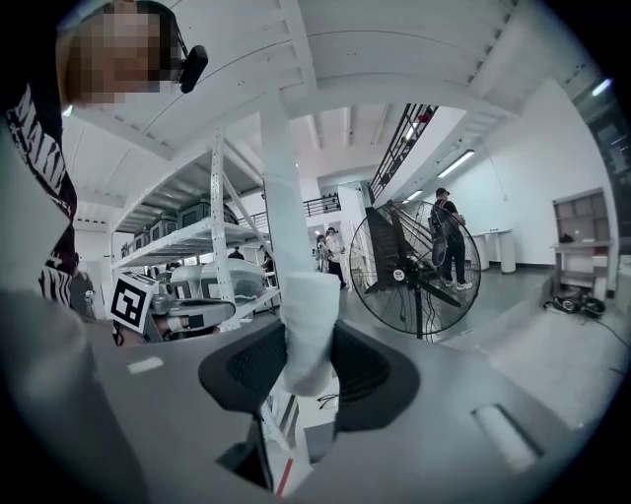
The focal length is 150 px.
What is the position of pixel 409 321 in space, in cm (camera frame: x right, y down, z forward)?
(60.2, 45.8, 79.2)

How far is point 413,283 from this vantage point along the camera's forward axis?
0.737m

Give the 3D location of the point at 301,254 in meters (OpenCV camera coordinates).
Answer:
(-0.084, 0.035, 0.960)

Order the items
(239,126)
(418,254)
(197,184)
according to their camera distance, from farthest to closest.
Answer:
(239,126) > (197,184) > (418,254)

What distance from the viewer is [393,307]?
84.9 cm

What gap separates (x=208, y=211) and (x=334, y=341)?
893 millimetres

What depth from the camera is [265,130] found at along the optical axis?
3.325ft

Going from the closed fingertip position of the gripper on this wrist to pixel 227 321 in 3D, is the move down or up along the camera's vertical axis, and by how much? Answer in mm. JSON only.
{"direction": "down", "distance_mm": 240}

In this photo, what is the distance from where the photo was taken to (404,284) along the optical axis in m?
0.765

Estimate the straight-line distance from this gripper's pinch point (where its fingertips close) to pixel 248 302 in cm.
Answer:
72.6

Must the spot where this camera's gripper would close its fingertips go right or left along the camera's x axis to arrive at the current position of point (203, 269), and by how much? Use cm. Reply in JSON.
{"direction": "left", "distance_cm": 61.7}

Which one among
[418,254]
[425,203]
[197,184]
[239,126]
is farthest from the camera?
[239,126]

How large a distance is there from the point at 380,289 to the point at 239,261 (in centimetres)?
85.5

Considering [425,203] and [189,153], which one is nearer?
[425,203]

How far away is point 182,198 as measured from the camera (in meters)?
0.943

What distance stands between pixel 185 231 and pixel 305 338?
77.6 centimetres

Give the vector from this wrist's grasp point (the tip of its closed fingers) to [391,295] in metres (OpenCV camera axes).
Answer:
(0.489, 0.238, 0.735)

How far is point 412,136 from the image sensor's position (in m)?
2.488

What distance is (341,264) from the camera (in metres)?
3.418

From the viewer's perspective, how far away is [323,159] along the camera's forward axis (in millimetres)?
5957

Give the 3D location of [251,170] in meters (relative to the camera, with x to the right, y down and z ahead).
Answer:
(-0.444, -0.561, 0.949)

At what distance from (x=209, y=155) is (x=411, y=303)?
1.427m

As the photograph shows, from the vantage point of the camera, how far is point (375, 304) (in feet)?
3.005

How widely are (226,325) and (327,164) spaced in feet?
22.360

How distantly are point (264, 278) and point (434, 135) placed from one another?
3131 millimetres

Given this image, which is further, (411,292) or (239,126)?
(239,126)

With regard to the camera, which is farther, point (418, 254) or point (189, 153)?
point (189, 153)
